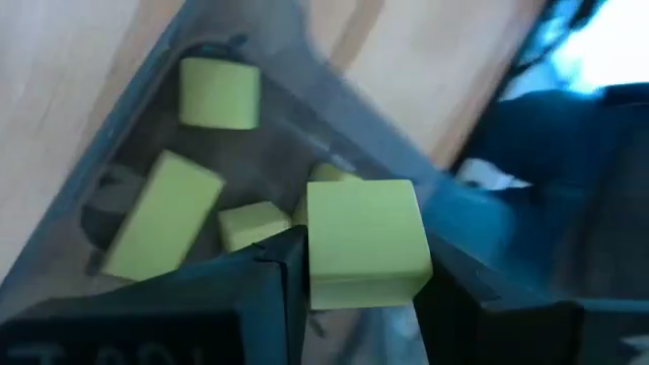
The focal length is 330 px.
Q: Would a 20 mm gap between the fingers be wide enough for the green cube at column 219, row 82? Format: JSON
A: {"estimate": false}
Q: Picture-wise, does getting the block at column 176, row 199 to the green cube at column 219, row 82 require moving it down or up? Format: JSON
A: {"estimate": "up"}
